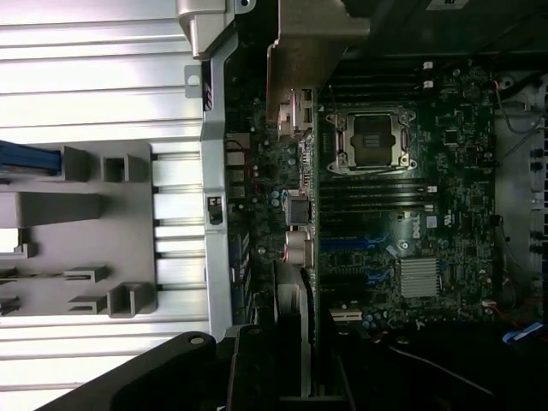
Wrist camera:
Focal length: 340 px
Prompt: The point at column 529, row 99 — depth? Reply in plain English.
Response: Depth: 39.7 cm.

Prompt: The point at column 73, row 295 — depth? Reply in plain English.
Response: Depth: 40.4 cm.

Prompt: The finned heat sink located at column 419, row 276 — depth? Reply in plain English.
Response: Depth: 38.5 cm.

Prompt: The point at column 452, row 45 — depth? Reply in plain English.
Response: Depth: 35.2 cm.

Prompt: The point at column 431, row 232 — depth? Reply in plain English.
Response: Depth: 38.8 cm.

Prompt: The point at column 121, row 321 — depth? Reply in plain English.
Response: Depth: 41.4 cm.

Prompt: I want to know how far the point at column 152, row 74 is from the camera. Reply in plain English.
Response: It's about 39.9 cm away.

